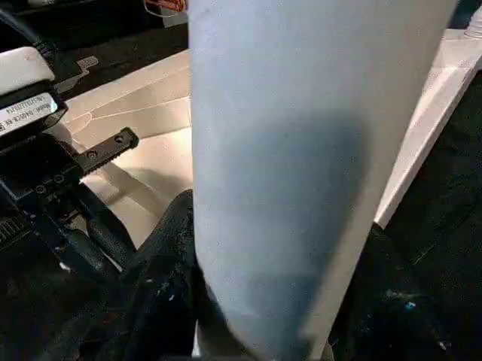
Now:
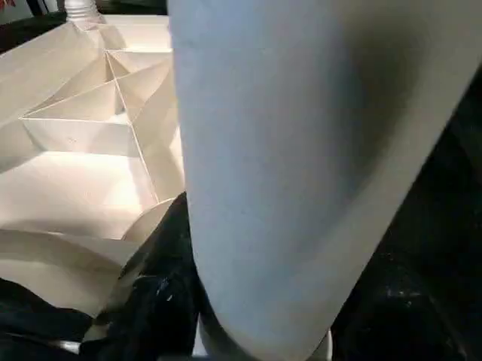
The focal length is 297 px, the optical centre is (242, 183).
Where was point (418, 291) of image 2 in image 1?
on the gripper
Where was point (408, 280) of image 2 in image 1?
on the gripper
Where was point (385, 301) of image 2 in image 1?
on the gripper
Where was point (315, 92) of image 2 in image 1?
out of view
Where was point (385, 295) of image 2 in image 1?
on the gripper
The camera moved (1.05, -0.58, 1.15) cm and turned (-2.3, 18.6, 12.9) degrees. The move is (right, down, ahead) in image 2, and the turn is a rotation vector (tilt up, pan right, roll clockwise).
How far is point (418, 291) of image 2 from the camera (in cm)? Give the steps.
In image 1: it moves with the camera, so can't triangulate
Estimated depth ≈ 6.3 cm
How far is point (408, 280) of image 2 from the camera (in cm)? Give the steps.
In image 1: it moves with the camera, so can't triangulate
Estimated depth ≈ 6.5 cm
